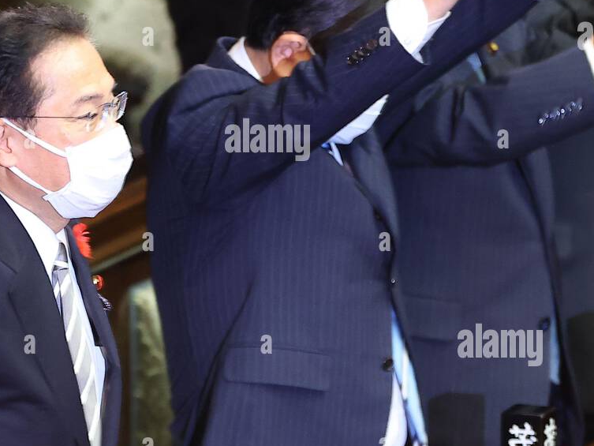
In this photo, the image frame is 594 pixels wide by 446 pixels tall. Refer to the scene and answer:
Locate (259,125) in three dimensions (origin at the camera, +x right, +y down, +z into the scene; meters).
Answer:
(-0.05, -0.13, 4.16)

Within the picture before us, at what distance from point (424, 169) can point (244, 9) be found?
1.03 metres

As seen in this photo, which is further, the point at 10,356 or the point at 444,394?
the point at 444,394

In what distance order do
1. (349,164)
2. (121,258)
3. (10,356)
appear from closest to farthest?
(10,356), (349,164), (121,258)

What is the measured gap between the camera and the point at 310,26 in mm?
4438

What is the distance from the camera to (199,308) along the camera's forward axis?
4419 millimetres

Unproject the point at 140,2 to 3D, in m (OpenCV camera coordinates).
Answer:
(-0.39, -0.54, 7.86)

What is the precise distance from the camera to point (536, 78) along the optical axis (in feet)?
16.3

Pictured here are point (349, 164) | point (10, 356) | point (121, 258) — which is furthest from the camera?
point (121, 258)

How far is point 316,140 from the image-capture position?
4.21 meters

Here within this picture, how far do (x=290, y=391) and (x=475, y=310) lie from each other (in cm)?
82

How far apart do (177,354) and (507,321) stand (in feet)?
2.49

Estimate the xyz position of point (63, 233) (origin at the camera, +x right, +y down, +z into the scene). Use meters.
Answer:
(-0.30, 0.01, 4.09)

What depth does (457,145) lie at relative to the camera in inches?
195

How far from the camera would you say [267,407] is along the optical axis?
14.2 feet

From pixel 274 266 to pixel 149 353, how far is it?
2230mm

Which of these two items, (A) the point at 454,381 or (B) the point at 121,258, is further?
(B) the point at 121,258

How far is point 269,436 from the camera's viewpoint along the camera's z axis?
4.34 metres

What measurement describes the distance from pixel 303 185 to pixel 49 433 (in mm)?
700

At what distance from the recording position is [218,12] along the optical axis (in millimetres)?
6181

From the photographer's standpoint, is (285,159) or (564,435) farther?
(564,435)

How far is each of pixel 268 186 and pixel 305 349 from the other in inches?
9.1

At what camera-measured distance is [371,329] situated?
14.6 feet
